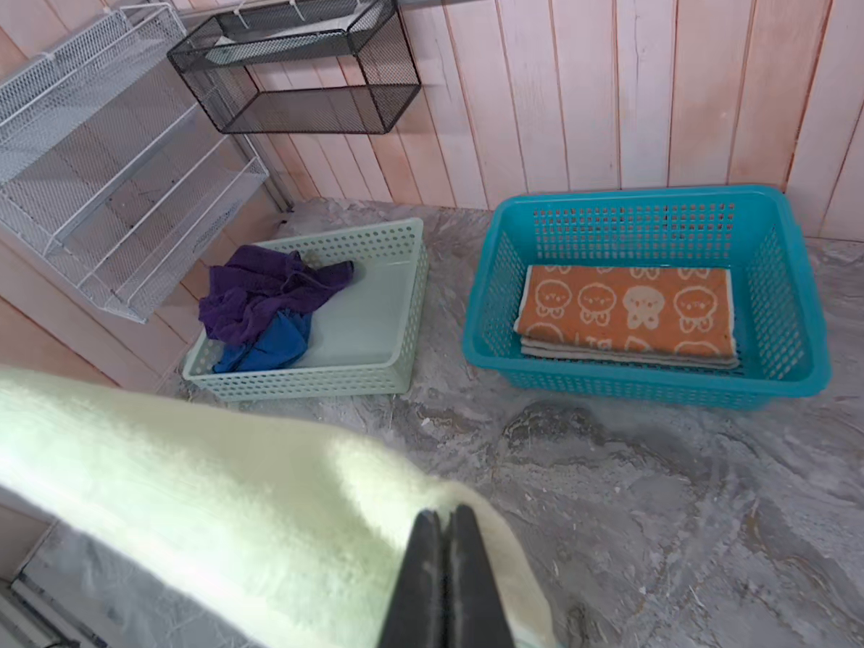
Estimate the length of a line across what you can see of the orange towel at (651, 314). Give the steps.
Actual span ≈ 25.2 cm
Edges: (519, 311), (733, 317)
Apparent span = √((733 - 519)² + (317 - 311)²) = 214 px
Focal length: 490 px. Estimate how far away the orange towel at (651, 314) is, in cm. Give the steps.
Distance = focal length × actual span / apparent span = 490 × 25.2 / 214 = 57.7 cm
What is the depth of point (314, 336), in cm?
78.4
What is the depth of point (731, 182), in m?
0.649
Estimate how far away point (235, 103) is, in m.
0.804
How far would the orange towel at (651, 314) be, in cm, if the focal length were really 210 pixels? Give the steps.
Distance = focal length × actual span / apparent span = 210 × 25.2 / 214 = 24.7 cm
